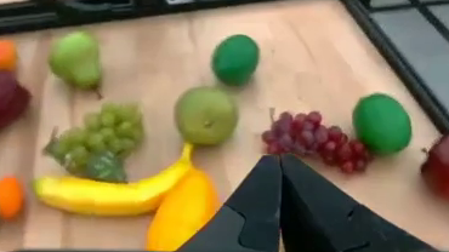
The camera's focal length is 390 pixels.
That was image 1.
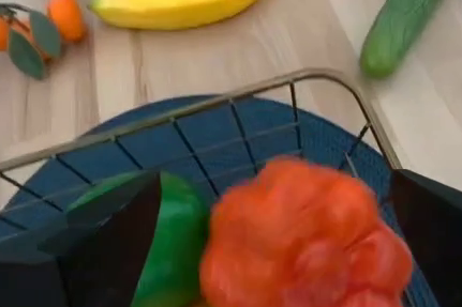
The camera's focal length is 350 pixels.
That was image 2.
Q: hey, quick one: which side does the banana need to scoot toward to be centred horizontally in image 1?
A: right
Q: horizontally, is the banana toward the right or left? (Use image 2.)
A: left
